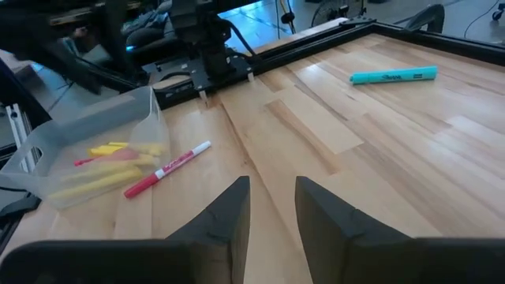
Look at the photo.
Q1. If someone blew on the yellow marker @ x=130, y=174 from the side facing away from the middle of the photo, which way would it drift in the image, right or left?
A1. Right

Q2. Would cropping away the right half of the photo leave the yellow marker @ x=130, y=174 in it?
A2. Yes

